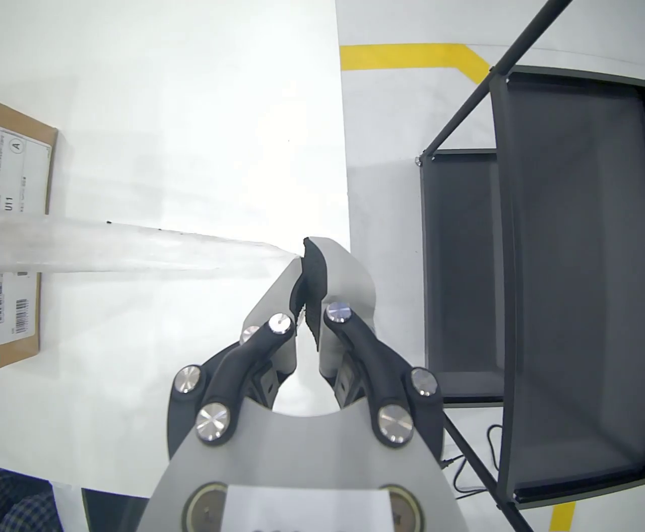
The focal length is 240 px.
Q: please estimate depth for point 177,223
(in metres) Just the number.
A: 0.223
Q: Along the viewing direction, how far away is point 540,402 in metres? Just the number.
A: 0.390
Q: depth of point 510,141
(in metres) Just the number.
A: 0.394
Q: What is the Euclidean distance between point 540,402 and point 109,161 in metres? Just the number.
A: 0.724
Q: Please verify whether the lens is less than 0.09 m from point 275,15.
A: No
